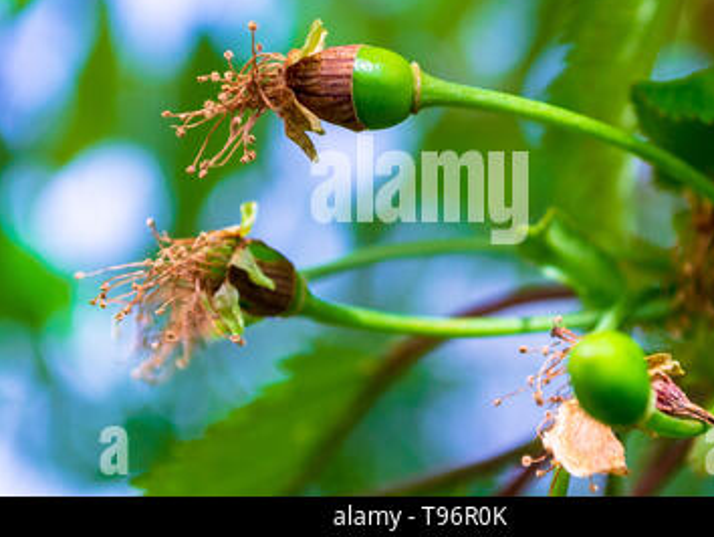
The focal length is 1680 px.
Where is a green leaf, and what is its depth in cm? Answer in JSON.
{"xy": [267, 431], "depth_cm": 17.0}
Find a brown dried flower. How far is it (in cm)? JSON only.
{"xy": [196, 291], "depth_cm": 13.3}
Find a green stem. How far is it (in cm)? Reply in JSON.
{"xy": [622, 142], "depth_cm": 13.1}
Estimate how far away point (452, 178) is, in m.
0.224
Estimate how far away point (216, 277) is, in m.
0.132
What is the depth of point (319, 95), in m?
0.126
